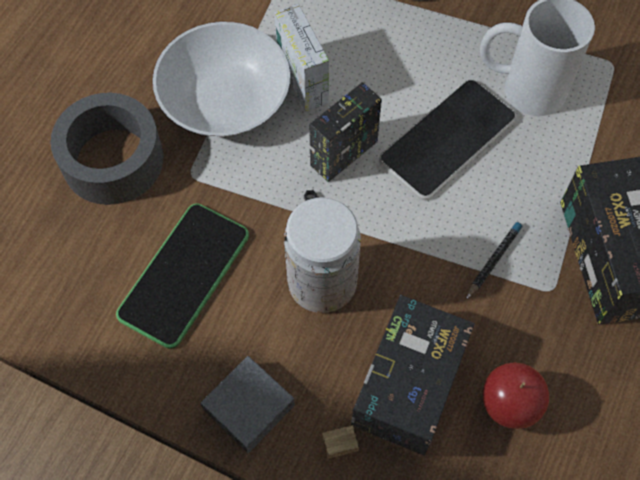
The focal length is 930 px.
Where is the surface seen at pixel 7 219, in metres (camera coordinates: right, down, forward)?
(-0.323, -0.021, 0.958)

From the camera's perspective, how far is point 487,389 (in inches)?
33.06

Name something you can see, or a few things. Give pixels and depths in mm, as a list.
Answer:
- phone (447, 139): 988 mm
- jar (322, 254): 804 mm

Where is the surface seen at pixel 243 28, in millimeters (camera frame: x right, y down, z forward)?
(-84, -231, 1015)

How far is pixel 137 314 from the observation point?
90.4 cm

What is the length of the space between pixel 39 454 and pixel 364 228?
98.8cm

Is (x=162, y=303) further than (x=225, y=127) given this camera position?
No

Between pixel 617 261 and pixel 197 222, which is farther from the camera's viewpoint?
pixel 197 222

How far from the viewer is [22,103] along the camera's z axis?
3.342 feet

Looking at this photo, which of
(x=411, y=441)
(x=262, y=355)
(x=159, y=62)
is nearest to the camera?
(x=411, y=441)

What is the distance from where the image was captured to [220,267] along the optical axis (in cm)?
92.5

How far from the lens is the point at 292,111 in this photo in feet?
3.325

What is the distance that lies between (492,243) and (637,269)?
15.2cm

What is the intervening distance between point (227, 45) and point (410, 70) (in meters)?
0.206

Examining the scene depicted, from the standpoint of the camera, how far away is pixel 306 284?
85.1 centimetres

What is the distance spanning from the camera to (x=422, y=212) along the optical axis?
3.150ft

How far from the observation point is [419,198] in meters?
0.964

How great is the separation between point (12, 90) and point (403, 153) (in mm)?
437
